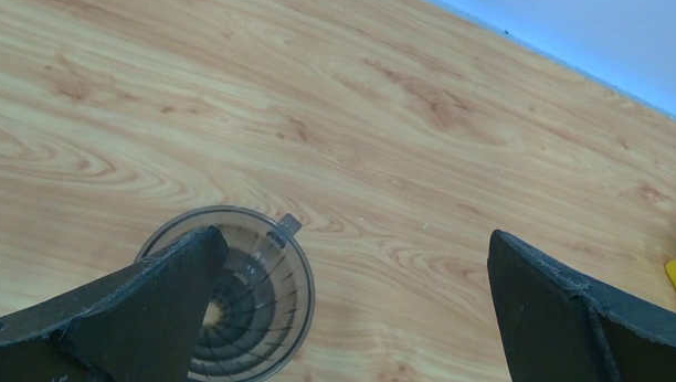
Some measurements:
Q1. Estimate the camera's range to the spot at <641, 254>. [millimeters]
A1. Maybe 536 millimeters.

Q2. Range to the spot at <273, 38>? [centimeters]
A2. It's 46.5 centimeters away.

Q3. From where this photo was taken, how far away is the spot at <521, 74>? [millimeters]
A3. Around 585 millimeters.

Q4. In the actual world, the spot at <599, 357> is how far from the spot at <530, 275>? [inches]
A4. roughly 1.3 inches

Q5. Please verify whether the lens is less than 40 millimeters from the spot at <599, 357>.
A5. nope

